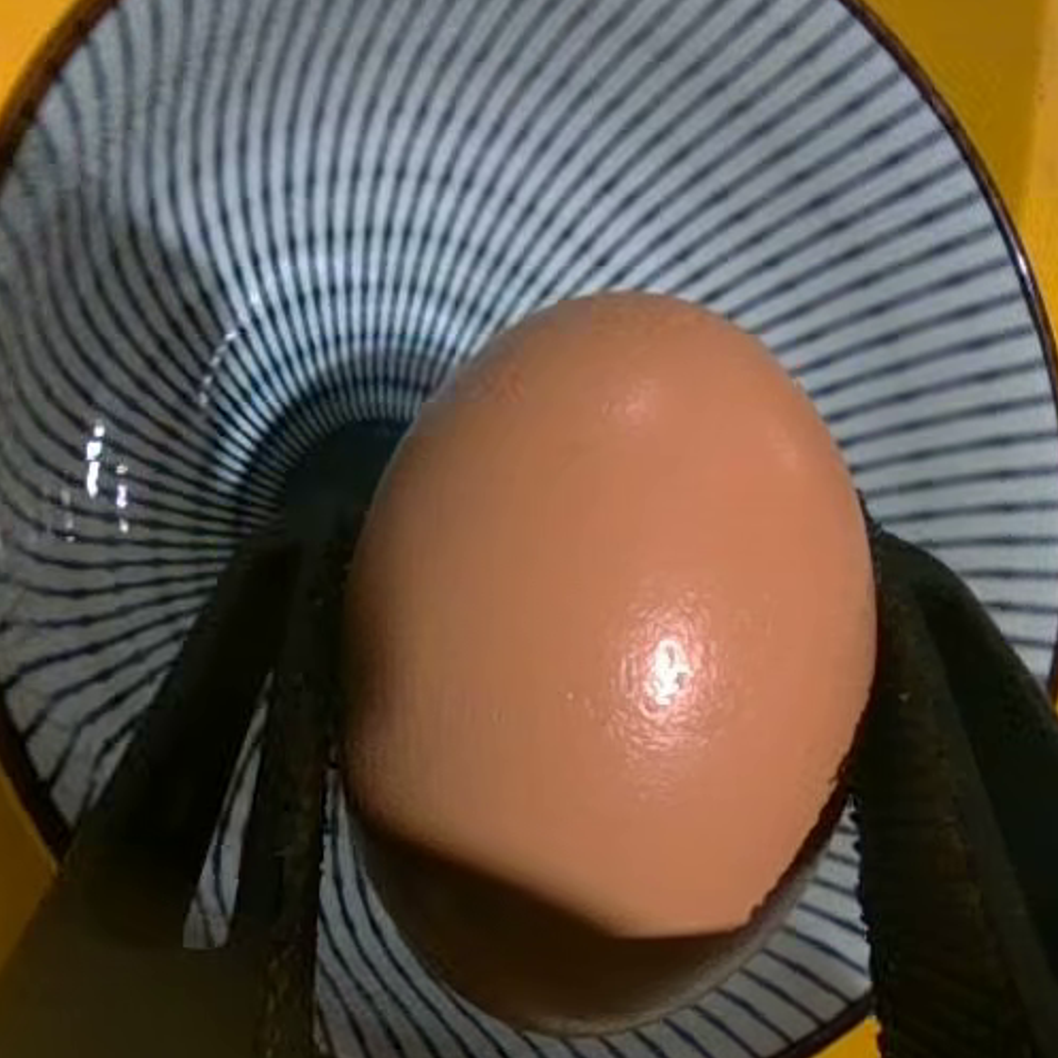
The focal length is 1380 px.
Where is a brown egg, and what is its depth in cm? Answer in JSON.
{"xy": [612, 626], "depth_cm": 10.1}
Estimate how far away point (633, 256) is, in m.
0.160
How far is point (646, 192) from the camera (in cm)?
15.6
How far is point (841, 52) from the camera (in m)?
0.142
